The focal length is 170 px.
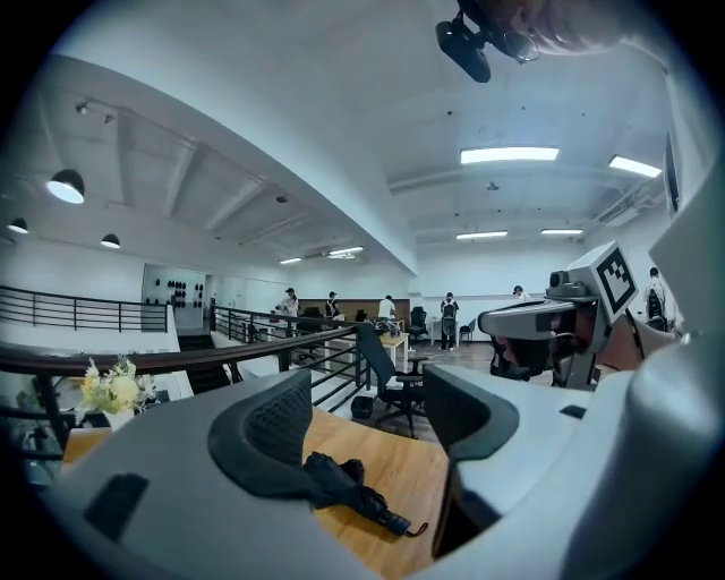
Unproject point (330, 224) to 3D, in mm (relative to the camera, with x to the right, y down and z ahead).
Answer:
(-935, -1726, 4602)

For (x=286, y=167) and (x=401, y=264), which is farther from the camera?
(x=401, y=264)

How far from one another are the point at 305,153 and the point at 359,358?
7.364 feet

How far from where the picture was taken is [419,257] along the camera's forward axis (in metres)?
5.674

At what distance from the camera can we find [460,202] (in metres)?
3.466

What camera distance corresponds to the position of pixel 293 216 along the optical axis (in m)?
4.214

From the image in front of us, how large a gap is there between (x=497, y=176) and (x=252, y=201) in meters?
5.329

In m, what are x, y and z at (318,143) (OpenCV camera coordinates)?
(-0.424, -1.362, 1.318)

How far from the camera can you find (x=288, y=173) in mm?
1077

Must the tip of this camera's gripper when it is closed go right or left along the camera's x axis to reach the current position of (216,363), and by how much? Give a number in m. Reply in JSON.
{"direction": "left", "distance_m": 0.723}

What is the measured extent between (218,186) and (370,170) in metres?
3.382

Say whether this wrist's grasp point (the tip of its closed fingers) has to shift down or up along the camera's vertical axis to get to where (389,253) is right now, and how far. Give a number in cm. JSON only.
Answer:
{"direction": "up", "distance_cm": 66.0}

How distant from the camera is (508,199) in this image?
3032 mm

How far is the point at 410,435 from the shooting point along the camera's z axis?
4.184ft

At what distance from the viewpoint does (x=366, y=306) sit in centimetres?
611.5

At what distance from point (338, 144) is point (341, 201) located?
2.365ft

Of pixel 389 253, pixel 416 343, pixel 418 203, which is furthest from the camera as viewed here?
pixel 416 343

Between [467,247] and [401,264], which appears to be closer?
[401,264]

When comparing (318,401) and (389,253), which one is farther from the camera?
(389,253)

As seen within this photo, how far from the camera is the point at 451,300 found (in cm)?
472.0

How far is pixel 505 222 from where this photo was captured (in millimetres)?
3880

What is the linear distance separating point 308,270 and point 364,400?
20.804 feet

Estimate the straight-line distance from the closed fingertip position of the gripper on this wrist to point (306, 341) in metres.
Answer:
1.213

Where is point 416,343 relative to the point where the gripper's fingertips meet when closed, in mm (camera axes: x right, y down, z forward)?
(1623, 1736, 4883)

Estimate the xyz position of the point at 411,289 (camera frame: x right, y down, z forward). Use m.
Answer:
(1.656, 0.117, 5.720)

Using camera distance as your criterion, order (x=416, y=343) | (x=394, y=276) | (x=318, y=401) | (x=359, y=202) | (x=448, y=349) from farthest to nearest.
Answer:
(x=394, y=276), (x=416, y=343), (x=448, y=349), (x=359, y=202), (x=318, y=401)

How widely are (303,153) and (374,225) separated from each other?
144.7cm
